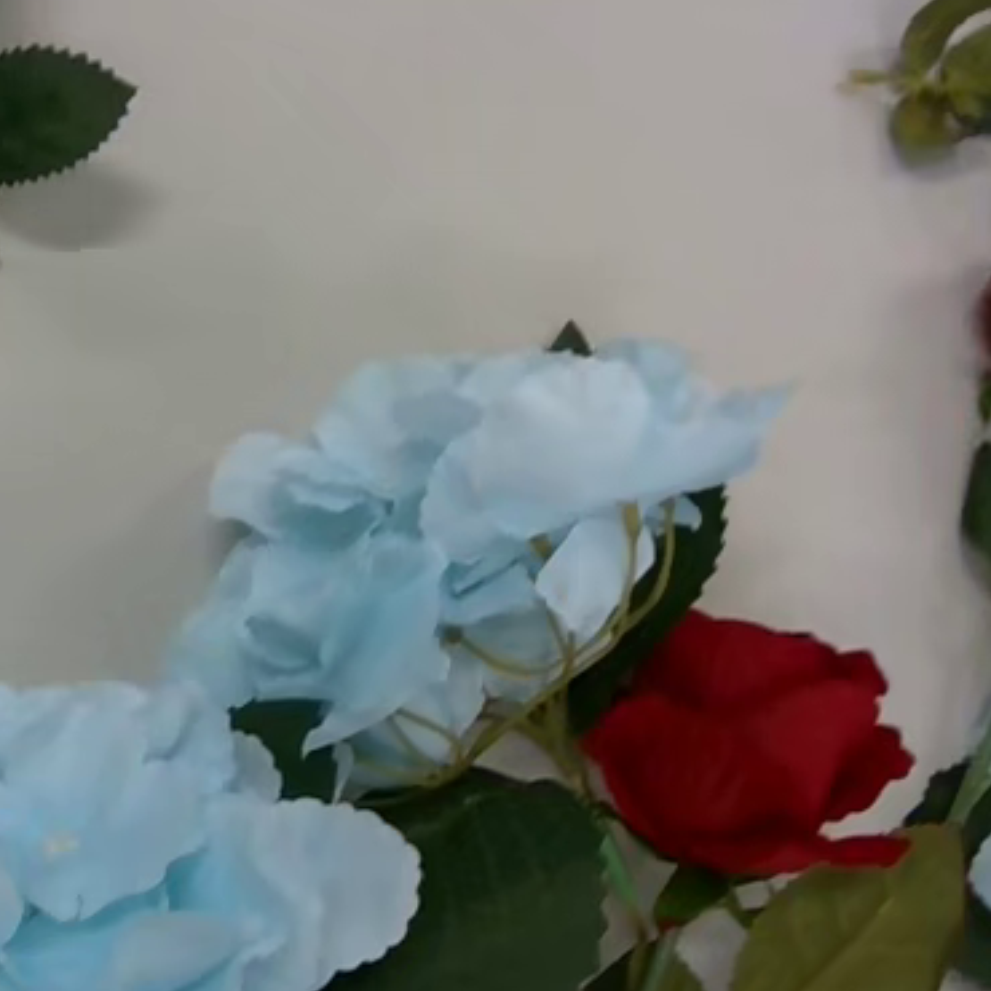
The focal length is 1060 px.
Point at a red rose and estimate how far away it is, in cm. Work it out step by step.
Pixel: (735, 748)
Edge pixels: (604, 718), (886, 782)
Span in the image = √((886 − 604)² + (782 − 718)²) = 289 px
Physical span ≈ 7.2 cm
Distance from the camera = focal length × physical span / span in the image = 1060 × 7.2 / 289 = 26.4 cm
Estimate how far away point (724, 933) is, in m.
0.311
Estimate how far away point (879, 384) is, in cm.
35.1
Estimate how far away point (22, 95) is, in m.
0.239
